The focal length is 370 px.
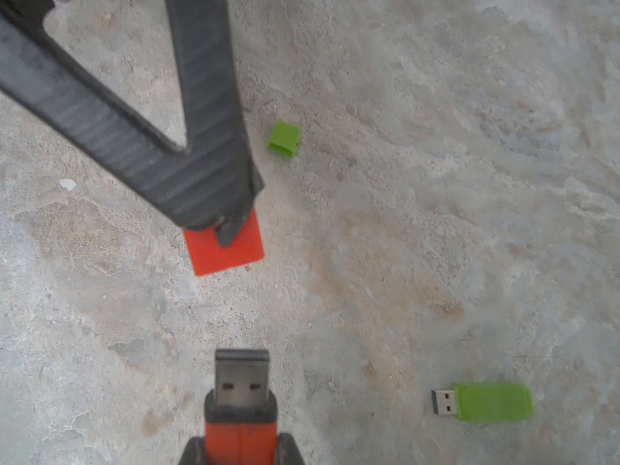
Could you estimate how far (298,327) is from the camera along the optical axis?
8.48 inches

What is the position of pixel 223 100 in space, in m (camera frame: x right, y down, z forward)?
(-0.017, -0.023, 0.068)

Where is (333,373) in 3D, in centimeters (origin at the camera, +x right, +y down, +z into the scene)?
(1.1, 7.5, 21.4)

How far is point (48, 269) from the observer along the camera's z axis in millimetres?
184

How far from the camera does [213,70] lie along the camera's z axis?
65 mm

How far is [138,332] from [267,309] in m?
0.074

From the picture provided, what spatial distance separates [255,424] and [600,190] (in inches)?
11.88

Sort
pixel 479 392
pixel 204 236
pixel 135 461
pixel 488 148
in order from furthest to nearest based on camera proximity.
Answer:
pixel 488 148
pixel 479 392
pixel 135 461
pixel 204 236

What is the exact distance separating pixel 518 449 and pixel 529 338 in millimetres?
59

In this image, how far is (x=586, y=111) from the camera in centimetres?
31.0

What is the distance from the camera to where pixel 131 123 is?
6.4 centimetres

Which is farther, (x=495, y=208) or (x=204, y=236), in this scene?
(x=495, y=208)

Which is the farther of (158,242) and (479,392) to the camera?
(479,392)

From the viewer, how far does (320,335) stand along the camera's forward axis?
0.218 m

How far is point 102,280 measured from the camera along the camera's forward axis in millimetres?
191

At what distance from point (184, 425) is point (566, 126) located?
31.6cm

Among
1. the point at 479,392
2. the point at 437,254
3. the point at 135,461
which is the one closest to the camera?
the point at 135,461

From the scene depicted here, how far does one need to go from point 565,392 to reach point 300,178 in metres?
0.196

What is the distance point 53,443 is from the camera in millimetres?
165

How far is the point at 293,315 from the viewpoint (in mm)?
216

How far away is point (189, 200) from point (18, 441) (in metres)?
0.185

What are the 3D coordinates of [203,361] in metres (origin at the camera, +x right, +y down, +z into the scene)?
(-0.060, 0.067, 0.196)

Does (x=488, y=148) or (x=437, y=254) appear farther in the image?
(x=488, y=148)
